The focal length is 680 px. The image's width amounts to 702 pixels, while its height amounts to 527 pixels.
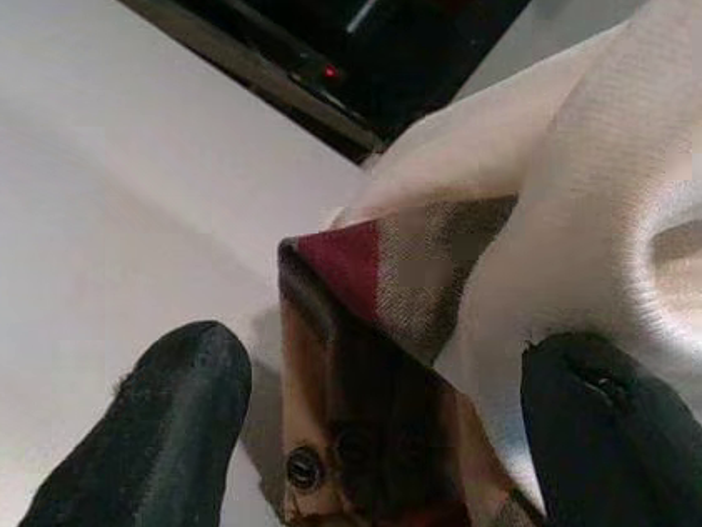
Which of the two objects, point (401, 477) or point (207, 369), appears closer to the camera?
point (207, 369)

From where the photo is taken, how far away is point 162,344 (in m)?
0.09

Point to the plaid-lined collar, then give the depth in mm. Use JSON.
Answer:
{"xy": [367, 414], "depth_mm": 156}

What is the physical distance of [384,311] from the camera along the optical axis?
132 millimetres

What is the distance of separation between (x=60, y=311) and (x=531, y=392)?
0.14 metres

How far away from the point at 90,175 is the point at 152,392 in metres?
0.22

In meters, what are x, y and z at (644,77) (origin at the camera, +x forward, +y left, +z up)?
(0.095, -0.040, 0.025)

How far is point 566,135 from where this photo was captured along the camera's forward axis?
10.0cm

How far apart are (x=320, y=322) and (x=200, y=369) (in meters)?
0.07

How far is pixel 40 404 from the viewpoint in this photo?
0.498 ft

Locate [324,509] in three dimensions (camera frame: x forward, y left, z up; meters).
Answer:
(0.157, 0.006, -0.059)

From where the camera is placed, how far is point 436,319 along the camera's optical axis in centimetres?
13.0

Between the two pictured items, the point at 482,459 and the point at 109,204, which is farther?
the point at 109,204

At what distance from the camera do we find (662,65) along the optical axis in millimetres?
94

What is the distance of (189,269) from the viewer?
0.27 metres

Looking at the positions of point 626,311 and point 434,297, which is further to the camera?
point 434,297

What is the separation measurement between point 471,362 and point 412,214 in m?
0.03

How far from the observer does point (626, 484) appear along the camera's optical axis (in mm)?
71
